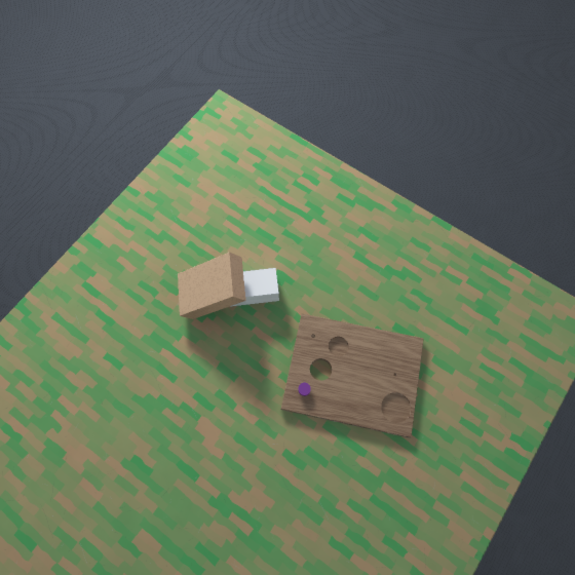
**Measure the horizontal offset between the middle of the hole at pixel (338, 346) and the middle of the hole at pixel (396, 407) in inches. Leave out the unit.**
5.1

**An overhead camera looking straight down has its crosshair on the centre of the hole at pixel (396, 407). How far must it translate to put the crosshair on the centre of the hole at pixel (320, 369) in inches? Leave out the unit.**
5.1

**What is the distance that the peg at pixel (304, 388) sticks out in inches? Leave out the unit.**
0.5

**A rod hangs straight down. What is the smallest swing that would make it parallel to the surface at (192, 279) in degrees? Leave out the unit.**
56

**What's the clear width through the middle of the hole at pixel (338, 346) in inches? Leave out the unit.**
1.3

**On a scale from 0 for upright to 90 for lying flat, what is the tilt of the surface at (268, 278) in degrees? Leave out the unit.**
90

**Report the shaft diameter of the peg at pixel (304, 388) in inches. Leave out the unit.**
0.8

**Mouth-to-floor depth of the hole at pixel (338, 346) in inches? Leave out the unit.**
0.3

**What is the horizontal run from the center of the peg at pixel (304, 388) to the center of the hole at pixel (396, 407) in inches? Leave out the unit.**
5.6

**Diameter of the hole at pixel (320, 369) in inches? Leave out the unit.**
1.4

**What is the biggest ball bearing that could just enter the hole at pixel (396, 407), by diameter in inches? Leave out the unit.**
1.8

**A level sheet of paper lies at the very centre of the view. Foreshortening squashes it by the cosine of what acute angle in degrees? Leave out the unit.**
20

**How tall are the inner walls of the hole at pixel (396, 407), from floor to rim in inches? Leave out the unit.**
0.2

